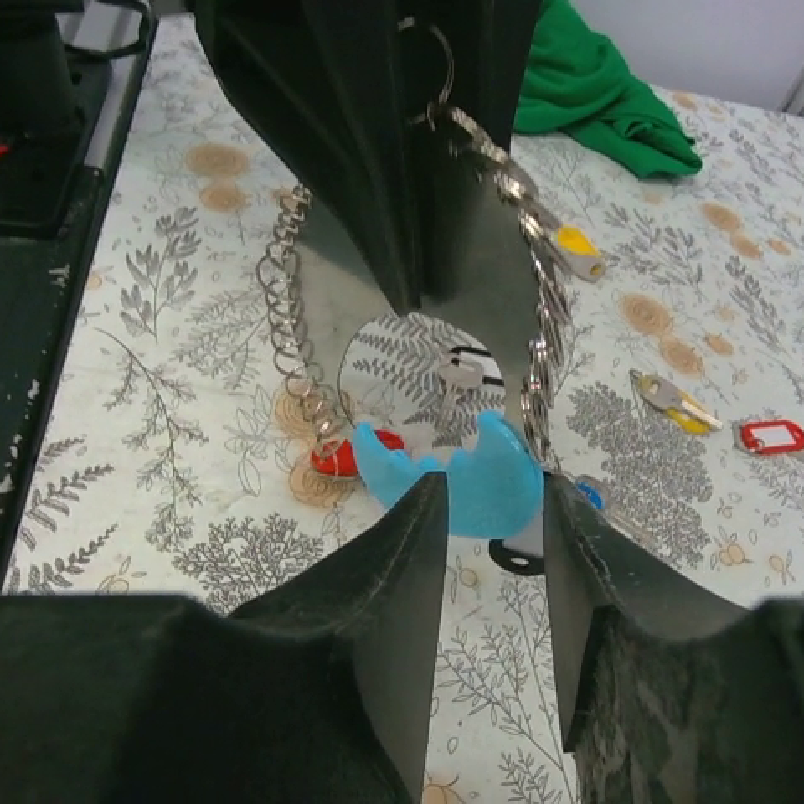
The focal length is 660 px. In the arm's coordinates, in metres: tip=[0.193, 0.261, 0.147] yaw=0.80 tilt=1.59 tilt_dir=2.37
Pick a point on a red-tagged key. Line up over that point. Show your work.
Red-tagged key: at (340, 464)
Spot straight below the gripper: (398, 692)
Gap right in the picture ≈ -0.037 m
Gap up in the picture ≈ 0.092 m
Picture right, in the arm's axes = (cos(yaw), sin(yaw)) = (cos(0.80), sin(0.80)) = (0.697, 0.717)
Picture up, in the arm's axes = (-sin(yaw), cos(yaw)) = (-0.717, 0.697)
Move = gap right × picture right + gap up × picture up = -0.037 × (0.697, 0.717) + 0.092 × (-0.717, 0.697) = (-0.092, 0.038) m
Goal = tip + move = (0.193, 0.261) + (-0.092, 0.038) = (0.101, 0.299) m
Length of the move = √((-0.092)² + 0.038²) = 0.100 m
Lined up before the move (within 0.02 m)? 0.100 ≥ 0.02, so no
